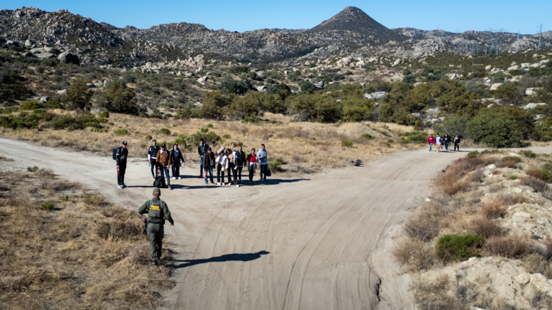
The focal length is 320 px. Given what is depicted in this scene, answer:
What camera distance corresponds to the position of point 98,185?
13.6 metres

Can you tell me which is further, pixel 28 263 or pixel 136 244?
pixel 136 244

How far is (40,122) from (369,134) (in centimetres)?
3256

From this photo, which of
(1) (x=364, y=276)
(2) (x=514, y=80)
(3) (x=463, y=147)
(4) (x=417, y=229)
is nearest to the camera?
(1) (x=364, y=276)

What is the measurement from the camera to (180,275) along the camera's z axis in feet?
23.7

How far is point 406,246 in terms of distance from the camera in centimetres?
853

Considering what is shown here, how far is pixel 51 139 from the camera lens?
22875 mm

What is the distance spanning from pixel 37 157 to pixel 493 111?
46526mm

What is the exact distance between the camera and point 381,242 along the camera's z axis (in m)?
9.56

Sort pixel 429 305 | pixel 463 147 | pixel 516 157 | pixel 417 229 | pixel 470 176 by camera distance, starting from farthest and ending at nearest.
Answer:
pixel 463 147
pixel 516 157
pixel 470 176
pixel 417 229
pixel 429 305

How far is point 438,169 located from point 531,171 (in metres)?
6.08

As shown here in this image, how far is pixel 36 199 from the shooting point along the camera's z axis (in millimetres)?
11078

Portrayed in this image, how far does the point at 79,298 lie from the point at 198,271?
237cm

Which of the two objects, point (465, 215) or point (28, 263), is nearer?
point (28, 263)

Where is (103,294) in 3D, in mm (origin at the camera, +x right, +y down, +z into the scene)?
(-3355, 2722, 6156)

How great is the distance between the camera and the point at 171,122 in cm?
3859

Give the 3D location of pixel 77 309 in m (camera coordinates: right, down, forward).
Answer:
(-3.56, 2.78, 5.66)

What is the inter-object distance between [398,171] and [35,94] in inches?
2041

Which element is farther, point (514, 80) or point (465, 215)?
point (514, 80)

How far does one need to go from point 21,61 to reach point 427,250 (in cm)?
7332

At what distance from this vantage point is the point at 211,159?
14.7 m

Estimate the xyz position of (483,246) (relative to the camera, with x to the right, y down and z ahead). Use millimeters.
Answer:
(5216, 2292, 7930)

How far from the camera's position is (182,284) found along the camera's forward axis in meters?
6.86
